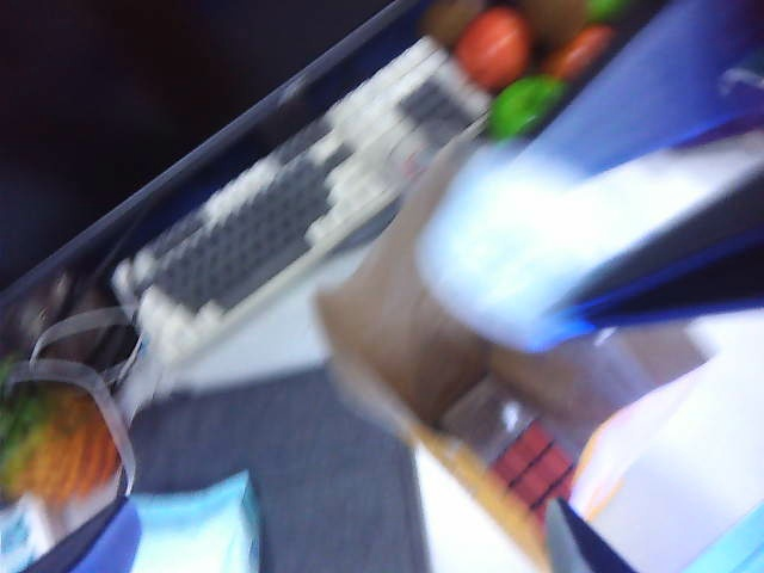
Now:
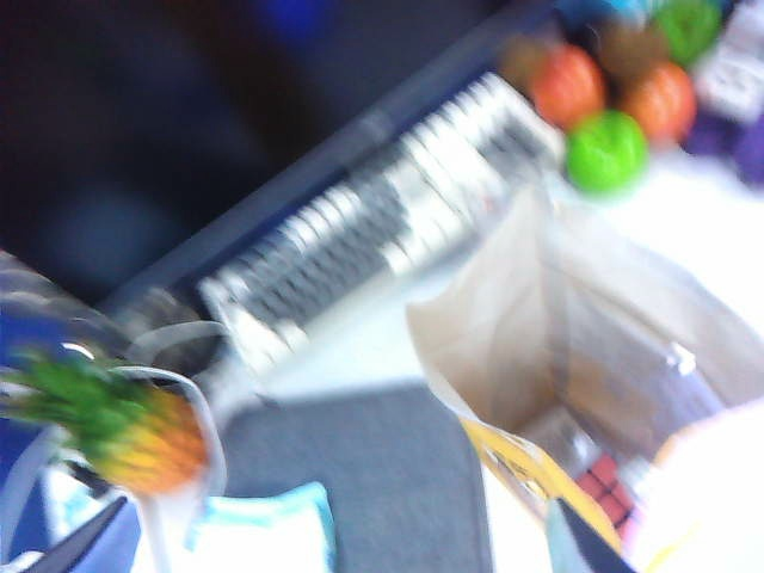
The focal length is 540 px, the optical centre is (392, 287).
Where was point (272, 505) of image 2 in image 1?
[195, 502]
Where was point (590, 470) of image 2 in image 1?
[520, 436]
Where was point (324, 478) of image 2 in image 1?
[248, 466]
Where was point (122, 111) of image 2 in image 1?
out of view
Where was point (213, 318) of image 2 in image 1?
[116, 304]
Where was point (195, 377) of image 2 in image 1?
[100, 371]
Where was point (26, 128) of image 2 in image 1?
out of view
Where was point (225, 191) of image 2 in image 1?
[111, 165]
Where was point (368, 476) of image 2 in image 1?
[294, 462]
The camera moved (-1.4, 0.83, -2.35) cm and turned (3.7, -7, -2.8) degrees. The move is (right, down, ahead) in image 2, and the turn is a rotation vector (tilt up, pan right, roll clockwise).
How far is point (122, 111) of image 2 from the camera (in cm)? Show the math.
Match in image 1: out of view, so can't triangulate
Estimated depth ≈ 38.9 cm
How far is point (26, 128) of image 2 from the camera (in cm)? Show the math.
Match in image 1: out of view, so can't triangulate
Estimated depth ≈ 36.4 cm
